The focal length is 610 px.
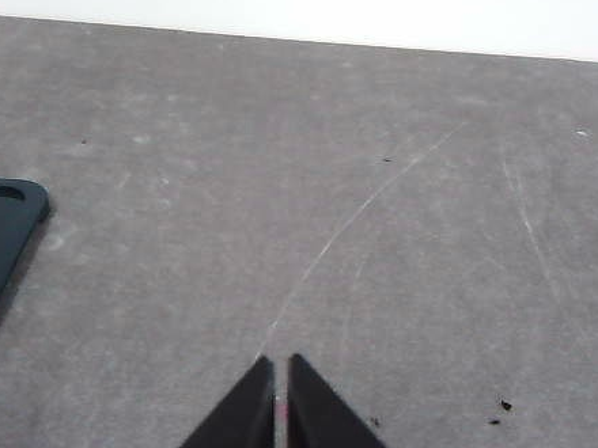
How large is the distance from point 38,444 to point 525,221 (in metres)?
0.321

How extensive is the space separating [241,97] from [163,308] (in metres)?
0.285

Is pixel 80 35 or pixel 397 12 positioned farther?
pixel 397 12

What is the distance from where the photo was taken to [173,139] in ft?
1.496

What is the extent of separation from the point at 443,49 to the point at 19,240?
0.539 meters

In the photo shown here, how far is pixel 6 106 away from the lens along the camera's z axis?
1.543 feet

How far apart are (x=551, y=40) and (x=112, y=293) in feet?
1.983

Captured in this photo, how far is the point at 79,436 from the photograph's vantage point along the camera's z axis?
0.771 ft

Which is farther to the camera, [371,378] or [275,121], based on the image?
[275,121]

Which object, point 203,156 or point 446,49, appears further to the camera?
point 446,49

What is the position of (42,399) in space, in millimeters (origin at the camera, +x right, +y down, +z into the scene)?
(-105, 72, 247)

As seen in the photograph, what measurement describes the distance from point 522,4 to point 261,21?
28.5cm

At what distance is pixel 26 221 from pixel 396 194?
0.775 feet

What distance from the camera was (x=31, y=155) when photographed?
0.412 m

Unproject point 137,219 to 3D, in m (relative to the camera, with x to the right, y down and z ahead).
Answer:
(-0.097, -0.003, 0.364)

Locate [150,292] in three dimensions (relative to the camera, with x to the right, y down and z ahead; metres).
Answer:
(-0.076, 0.035, 0.309)

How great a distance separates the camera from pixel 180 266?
33.1 centimetres

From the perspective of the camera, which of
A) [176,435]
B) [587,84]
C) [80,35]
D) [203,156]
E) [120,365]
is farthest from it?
[587,84]

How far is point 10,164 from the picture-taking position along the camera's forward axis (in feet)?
1.307

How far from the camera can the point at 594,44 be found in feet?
2.343

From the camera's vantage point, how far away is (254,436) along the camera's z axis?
8.9cm

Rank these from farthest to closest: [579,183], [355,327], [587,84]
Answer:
1. [587,84]
2. [579,183]
3. [355,327]

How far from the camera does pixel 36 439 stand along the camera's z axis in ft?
0.759
